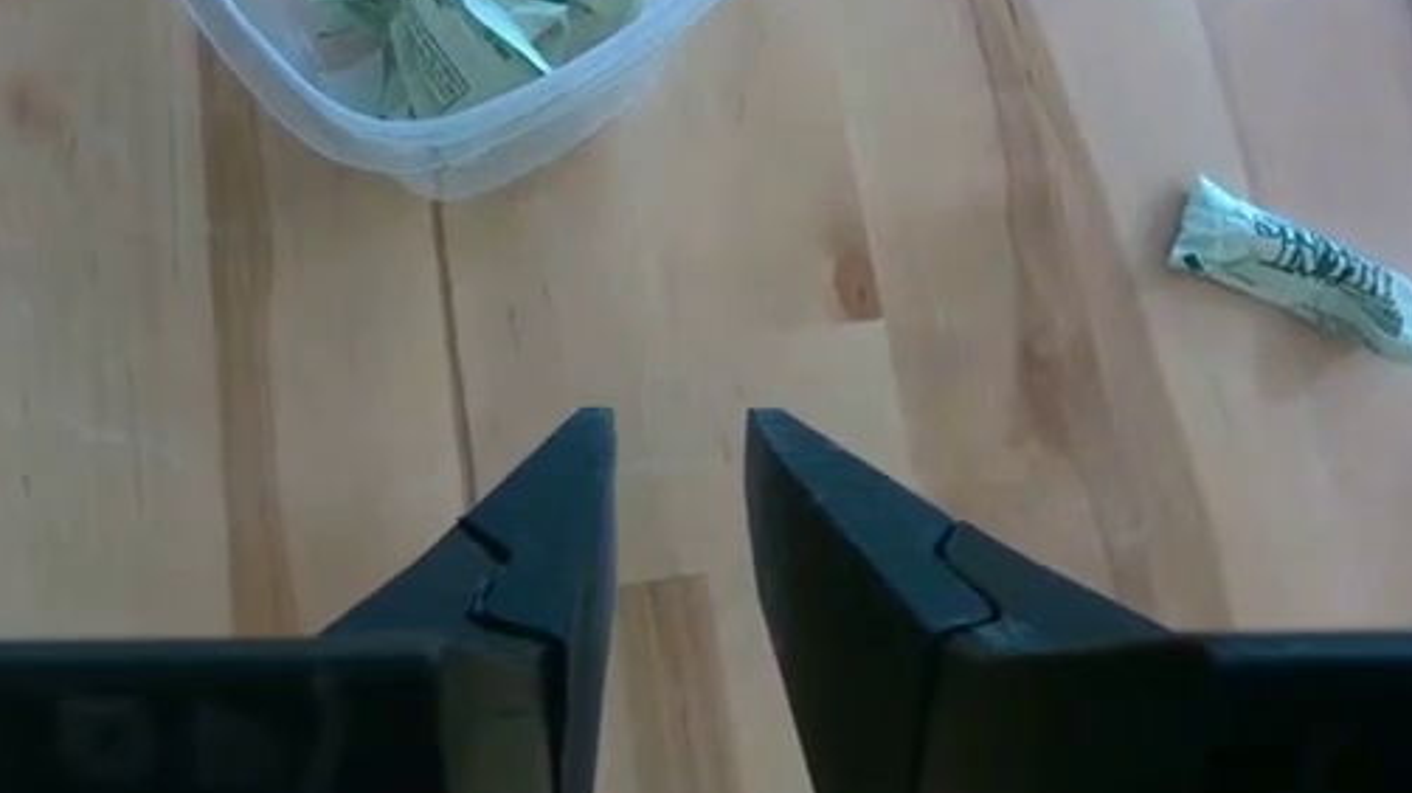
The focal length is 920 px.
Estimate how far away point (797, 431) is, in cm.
9.9
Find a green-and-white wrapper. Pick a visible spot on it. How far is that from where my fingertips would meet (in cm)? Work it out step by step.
Where the fingertips would meet: pixel (701, 462), depth ≈ 10.9 cm
Green-and-white wrapper: pixel (1241, 248), depth ≈ 18.5 cm
Ahead = object depth - fingertip depth = 18.5 - 10.9 = 7.6 cm
Right of the fingertips ≈ 11.8 cm
Down from the fingertips ≈ -3.0 cm
Total distance = √(ahead² + right² + down²) = √(7.6² + 11.8² + (-3.0)²) = 14.4 cm
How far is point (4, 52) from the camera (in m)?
0.183
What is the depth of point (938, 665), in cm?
6.1
